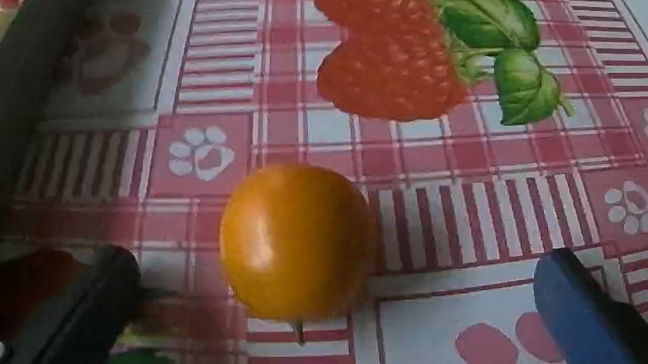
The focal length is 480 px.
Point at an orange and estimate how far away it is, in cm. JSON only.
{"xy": [298, 232], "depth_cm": 8.1}
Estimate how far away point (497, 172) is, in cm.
11.7
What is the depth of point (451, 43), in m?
0.145
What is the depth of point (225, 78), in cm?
13.6
